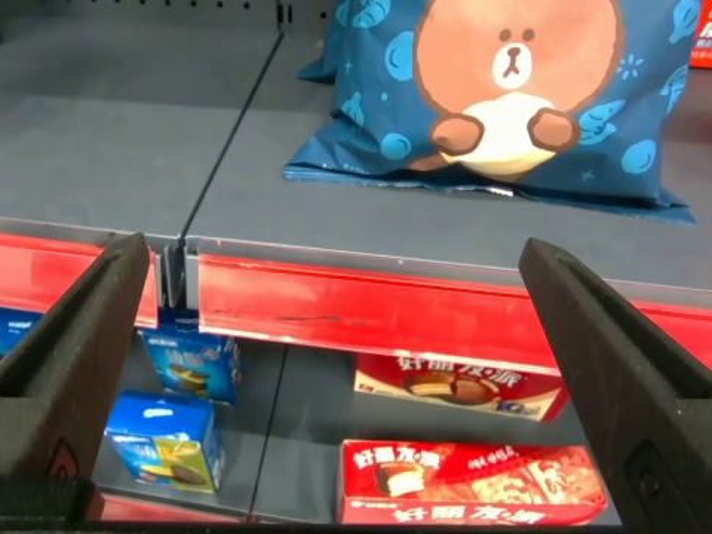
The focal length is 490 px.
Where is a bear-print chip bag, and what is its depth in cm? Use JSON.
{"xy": [508, 95], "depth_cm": 22.0}
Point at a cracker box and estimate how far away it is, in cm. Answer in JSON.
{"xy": [162, 430], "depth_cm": 48.6}
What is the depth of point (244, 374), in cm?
65.2
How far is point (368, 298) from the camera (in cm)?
23.5
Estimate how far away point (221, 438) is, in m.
0.559
